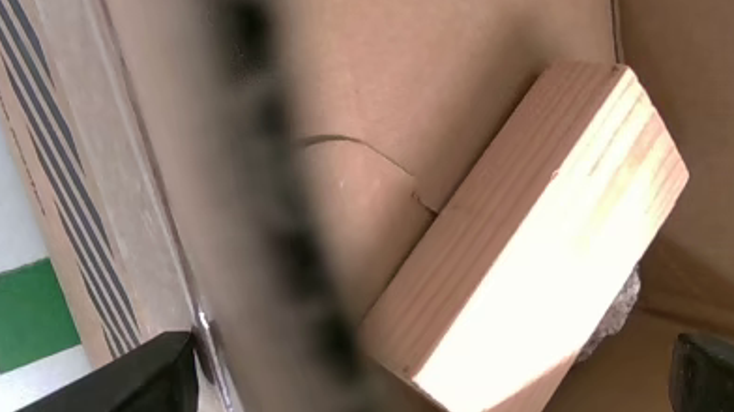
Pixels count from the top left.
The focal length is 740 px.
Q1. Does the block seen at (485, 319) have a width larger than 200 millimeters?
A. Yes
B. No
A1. B

